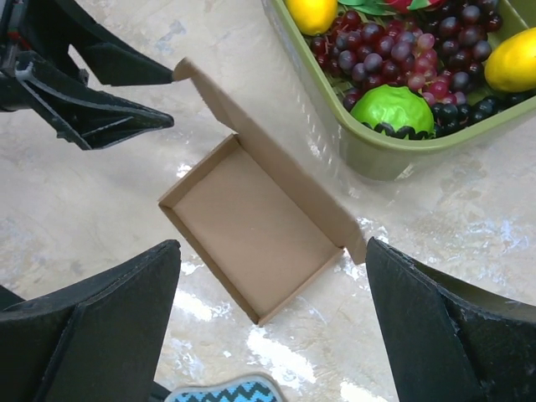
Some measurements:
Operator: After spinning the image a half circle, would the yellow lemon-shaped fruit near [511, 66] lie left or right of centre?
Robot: left
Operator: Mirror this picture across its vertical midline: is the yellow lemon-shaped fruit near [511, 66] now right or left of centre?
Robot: left
